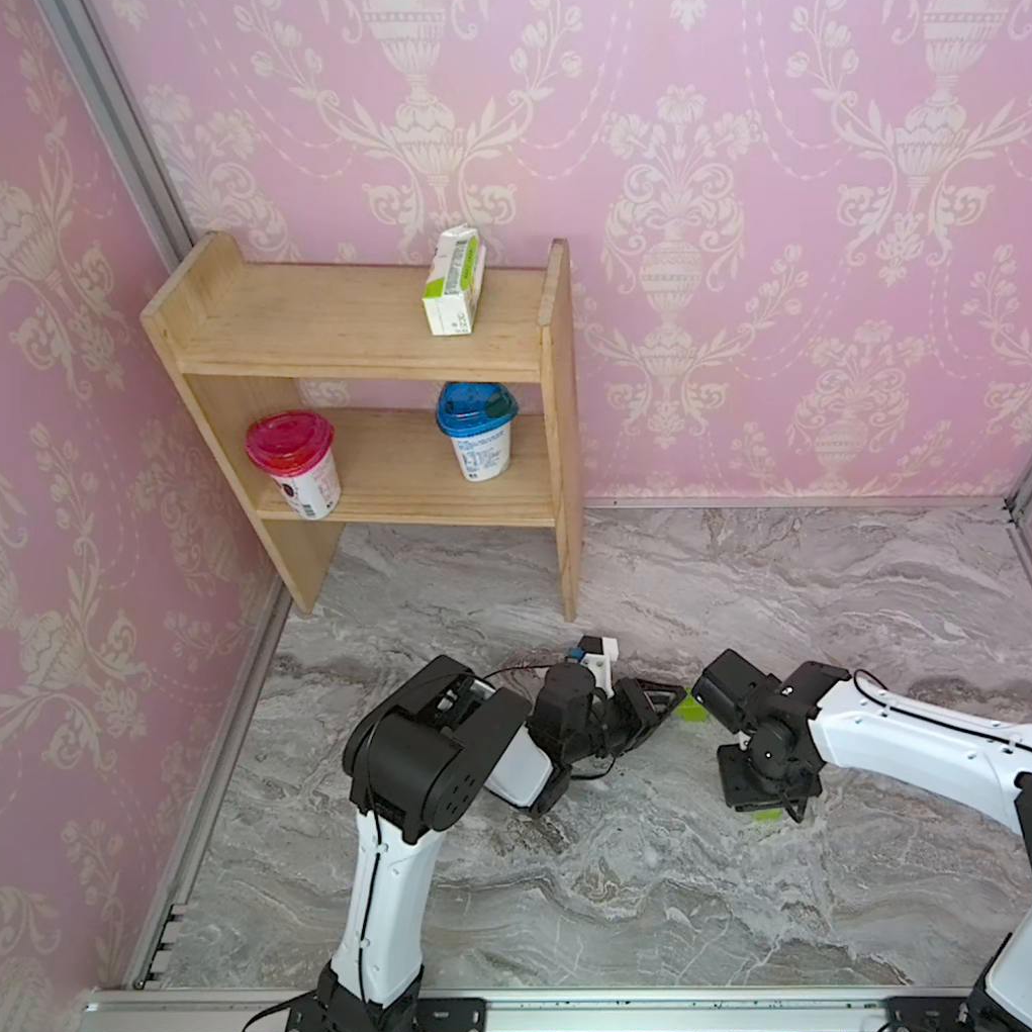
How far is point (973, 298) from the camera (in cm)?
98.2
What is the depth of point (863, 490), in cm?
126.2
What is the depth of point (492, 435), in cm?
89.7
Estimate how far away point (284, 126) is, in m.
0.831
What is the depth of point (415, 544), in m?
1.182
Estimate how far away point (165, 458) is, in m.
0.908
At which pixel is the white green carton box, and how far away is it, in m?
(450, 291), 0.763 m
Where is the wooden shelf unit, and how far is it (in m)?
(324, 396), 1.106 m
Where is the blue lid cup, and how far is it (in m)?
(476, 415), 0.889 m
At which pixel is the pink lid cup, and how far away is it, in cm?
(295, 447), 84.2 cm
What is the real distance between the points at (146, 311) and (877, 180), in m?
0.795
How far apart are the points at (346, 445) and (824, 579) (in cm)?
71.0
